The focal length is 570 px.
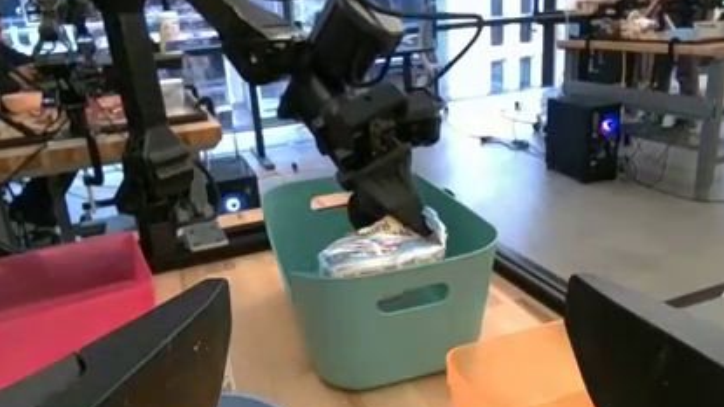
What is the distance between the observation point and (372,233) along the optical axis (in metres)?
0.507

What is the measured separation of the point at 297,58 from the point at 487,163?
3868 mm

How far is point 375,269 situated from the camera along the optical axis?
47.9 centimetres

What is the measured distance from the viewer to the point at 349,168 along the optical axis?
0.501 meters

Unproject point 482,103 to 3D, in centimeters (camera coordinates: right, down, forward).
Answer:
(113.4, -93.5, 538.7)

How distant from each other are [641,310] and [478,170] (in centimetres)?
414.0

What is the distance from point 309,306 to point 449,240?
0.195 meters

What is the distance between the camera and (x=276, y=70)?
54.6cm

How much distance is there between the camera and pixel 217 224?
0.832 m

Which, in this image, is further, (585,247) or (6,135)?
(585,247)

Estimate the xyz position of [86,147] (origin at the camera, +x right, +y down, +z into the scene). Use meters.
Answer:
(-0.780, -0.158, 1.605)

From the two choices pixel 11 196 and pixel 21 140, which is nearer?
pixel 21 140

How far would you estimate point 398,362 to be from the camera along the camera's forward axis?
0.475 meters

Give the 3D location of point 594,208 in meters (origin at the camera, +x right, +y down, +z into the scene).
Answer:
(1.329, 0.030, 3.263)

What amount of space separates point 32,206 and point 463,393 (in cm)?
220.5

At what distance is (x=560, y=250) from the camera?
9.066ft

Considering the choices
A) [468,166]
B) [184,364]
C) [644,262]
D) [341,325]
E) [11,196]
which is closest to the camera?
[184,364]

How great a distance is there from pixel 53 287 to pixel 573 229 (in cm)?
277.4

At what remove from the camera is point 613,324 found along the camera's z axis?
92mm

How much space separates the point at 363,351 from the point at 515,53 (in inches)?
201.25

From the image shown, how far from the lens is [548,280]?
628 millimetres

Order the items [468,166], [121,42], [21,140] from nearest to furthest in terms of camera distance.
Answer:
[121,42] < [21,140] < [468,166]

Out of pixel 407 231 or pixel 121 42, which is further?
pixel 121 42
